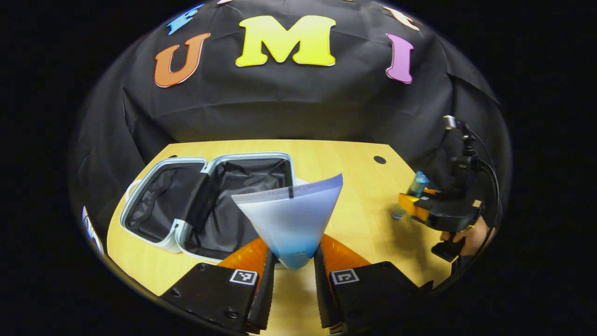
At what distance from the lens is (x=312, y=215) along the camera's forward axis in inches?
2.90

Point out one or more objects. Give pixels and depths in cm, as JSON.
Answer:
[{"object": "tabletop", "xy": [345, 153], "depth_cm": 54.0}, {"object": "pale blue tube", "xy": [291, 215], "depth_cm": 7.0}, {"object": "suitcase", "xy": [210, 200], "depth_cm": 30.1}]

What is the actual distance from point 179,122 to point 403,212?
0.90m

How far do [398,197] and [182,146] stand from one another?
87.9cm

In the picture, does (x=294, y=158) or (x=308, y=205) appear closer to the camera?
(x=308, y=205)

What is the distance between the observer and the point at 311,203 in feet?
0.23

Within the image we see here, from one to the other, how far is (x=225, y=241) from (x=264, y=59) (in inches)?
23.65

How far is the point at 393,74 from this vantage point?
14.77 inches

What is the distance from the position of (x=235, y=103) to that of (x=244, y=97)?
1.75 inches

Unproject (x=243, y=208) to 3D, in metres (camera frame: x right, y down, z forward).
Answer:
(-0.026, 0.021, 0.067)

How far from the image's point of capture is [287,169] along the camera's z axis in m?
0.38

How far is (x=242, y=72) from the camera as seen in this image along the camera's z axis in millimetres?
390

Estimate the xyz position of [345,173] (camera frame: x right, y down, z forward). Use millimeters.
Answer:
(152, 10, 450)

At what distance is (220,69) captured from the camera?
368 millimetres

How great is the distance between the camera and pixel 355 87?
44.6cm

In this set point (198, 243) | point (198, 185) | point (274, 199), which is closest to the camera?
point (274, 199)

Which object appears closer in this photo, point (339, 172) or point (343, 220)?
point (343, 220)

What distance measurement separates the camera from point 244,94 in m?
0.45
